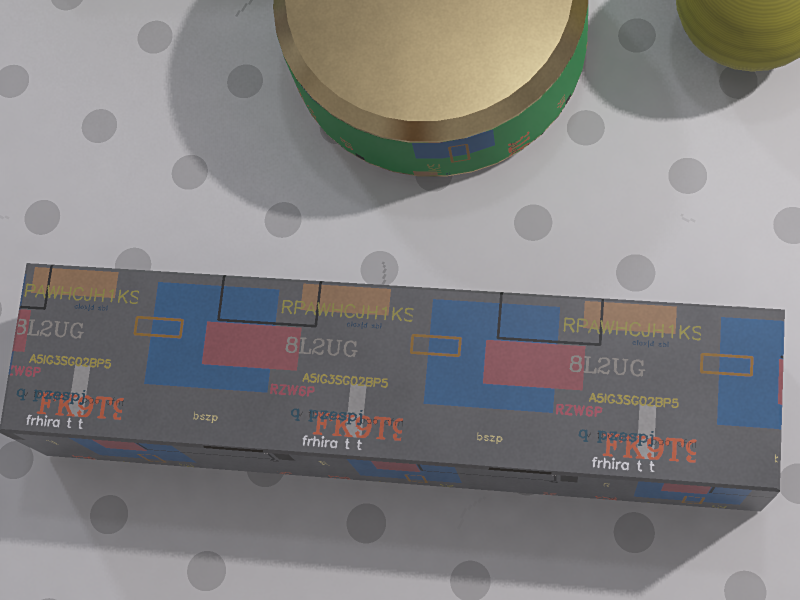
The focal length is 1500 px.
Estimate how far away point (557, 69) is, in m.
0.39
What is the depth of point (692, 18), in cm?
39.5
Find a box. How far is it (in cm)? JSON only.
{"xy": [401, 384], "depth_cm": 36.7}
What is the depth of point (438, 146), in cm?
39.3
